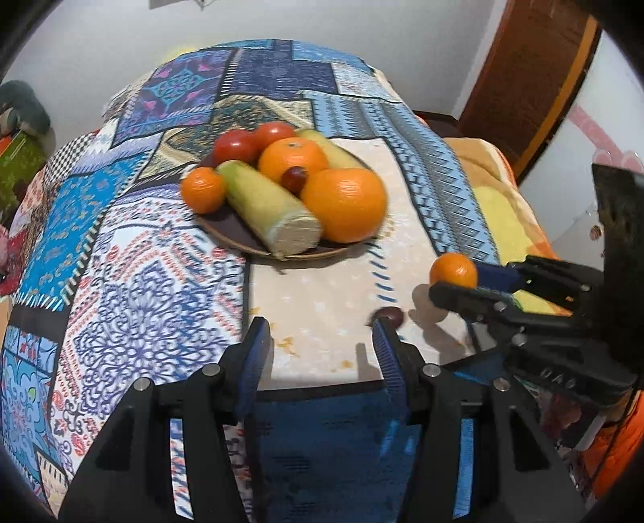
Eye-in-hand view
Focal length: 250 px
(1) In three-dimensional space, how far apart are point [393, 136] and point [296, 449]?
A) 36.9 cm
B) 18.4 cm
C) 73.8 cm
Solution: A) 36.9 cm
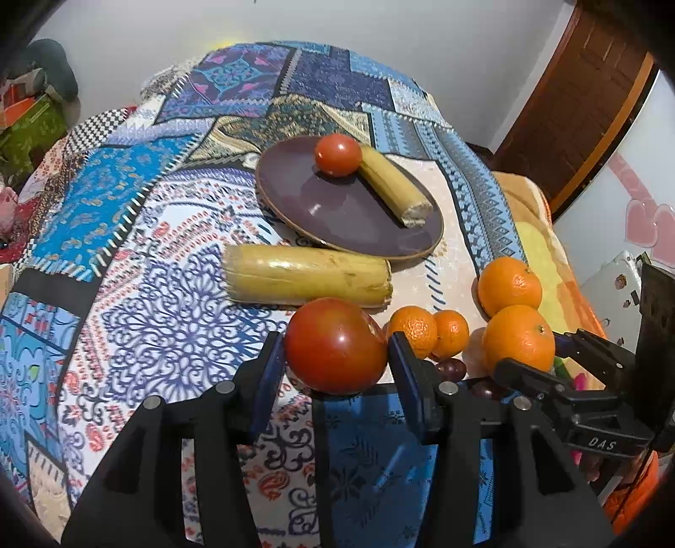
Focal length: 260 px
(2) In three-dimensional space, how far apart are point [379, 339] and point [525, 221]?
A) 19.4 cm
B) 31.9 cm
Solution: B) 31.9 cm
